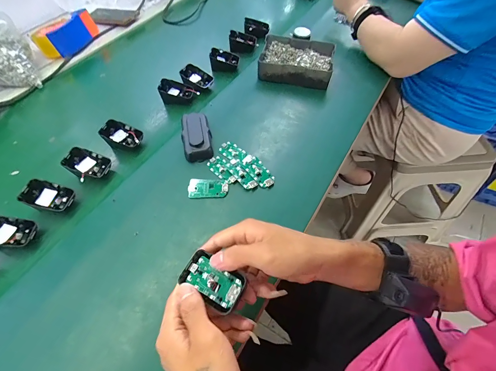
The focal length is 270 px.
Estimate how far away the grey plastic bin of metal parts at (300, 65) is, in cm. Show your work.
Endpoints: (259, 58), (332, 68)
True span ≈ 16.9 cm
Span in the image = √((332 - 259)² + (68 - 58)²) = 74 px
Distance from the camera = focal length × true span / span in the image = 270 × 16.9 / 74 = 61.7 cm
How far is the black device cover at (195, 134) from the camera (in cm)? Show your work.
Endpoints: (191, 113), (200, 162)
True span ≈ 9.1 cm
Span in the image = √((200 - 191)² + (162 - 113)²) = 50 px
Distance from the camera = focal length × true span / span in the image = 270 × 9.1 / 50 = 49.1 cm
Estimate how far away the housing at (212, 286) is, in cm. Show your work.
Endpoints: (187, 264), (239, 299)
True span ≈ 6.5 cm
Span in the image = √((239 - 187)² + (299 - 264)²) = 63 px
Distance from the camera = focal length × true span / span in the image = 270 × 6.5 / 63 = 27.9 cm
